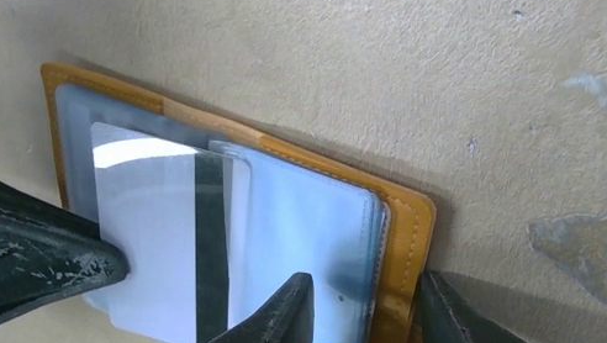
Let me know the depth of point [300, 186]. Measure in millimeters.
152 mm
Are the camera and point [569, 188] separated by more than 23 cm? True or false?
false
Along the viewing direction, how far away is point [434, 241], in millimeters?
142 mm
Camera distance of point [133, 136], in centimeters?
18.4 cm
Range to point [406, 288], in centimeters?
14.1 cm
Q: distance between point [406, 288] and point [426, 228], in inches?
0.7 in
